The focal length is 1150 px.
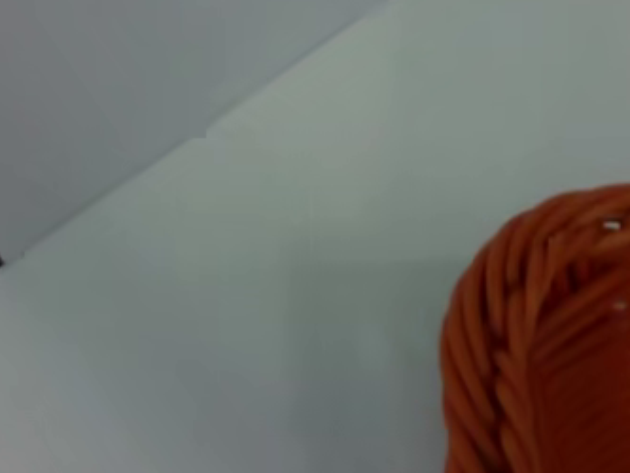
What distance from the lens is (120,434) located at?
305 millimetres

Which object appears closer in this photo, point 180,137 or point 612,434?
point 612,434

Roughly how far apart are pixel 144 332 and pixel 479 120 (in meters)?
0.119

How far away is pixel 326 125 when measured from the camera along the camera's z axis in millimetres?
354

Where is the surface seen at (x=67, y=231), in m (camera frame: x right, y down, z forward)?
(-0.074, -0.001, 0.340)

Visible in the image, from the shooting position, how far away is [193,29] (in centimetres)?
31.6

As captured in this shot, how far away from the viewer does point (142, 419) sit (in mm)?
306

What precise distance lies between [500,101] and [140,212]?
0.114 m

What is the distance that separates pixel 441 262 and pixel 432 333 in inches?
0.90

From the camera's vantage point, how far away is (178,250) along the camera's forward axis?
0.334 metres

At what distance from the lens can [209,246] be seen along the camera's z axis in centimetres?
33.4

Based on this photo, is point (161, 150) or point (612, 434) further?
point (161, 150)

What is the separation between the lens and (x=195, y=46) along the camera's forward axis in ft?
1.059

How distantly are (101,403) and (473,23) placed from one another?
16.8 cm

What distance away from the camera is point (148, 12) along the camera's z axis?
0.298 meters

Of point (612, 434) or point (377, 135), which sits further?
point (377, 135)

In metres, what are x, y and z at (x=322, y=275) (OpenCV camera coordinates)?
(0.002, 0.011, 0.325)

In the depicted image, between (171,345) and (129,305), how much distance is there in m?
0.019

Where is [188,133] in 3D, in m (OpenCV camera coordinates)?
(-0.039, -0.032, 0.351)

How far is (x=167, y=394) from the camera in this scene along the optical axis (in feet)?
1.016
